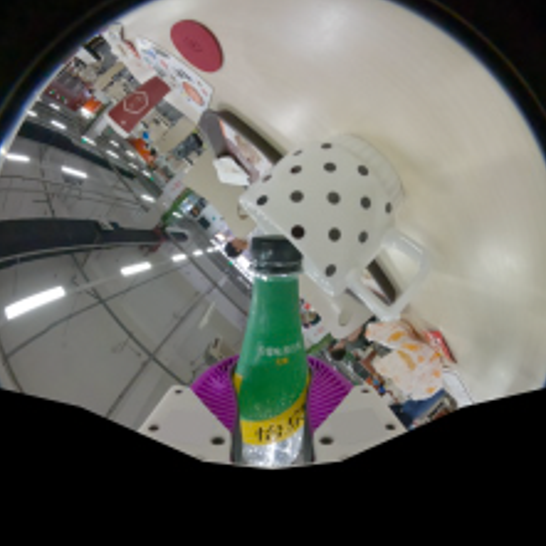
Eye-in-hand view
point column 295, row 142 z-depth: 6.8 in
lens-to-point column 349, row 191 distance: 3.9 in
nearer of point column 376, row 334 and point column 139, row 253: point column 376, row 334
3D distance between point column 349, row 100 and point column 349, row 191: 2.2 in
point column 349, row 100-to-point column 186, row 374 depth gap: 146.3 in
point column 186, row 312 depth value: 211.8 in
